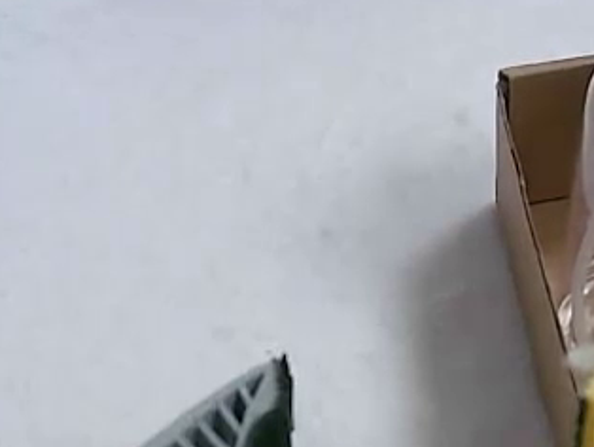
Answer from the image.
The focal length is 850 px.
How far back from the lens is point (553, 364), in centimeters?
The depth is 18.8cm.
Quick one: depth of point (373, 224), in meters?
Roughly 0.266m from the viewpoint.
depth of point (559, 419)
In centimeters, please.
Somewhere near 19.3cm.
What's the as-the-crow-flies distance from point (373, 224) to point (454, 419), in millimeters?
That's roughly 72mm.
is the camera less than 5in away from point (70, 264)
no
